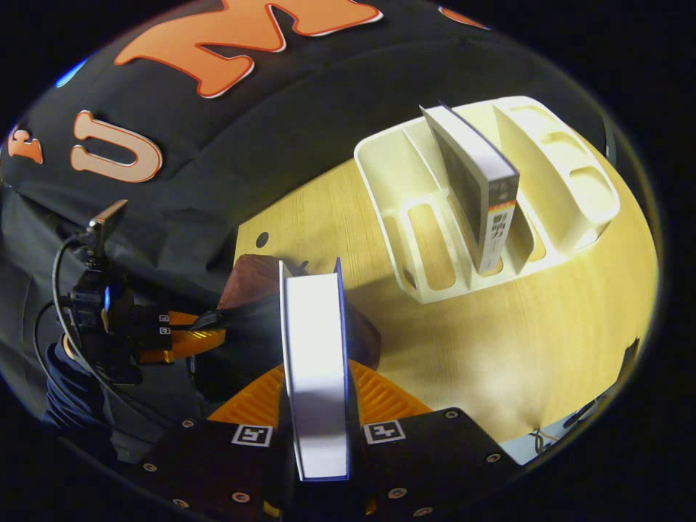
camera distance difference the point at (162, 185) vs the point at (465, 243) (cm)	5.9
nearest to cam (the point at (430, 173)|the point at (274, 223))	point at (430, 173)
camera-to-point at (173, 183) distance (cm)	43.9
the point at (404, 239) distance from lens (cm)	42.0
